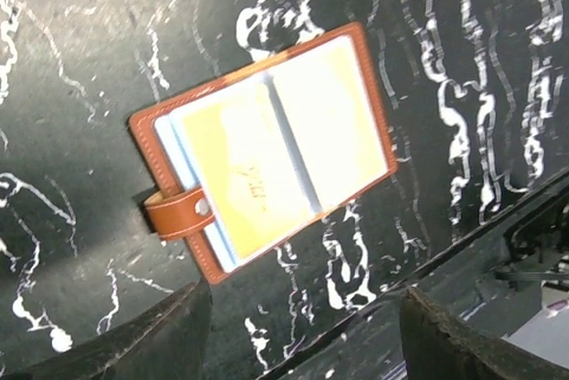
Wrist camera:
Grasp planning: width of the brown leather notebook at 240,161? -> Approximately 10.0 cm.
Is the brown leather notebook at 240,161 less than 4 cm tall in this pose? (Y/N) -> Y.
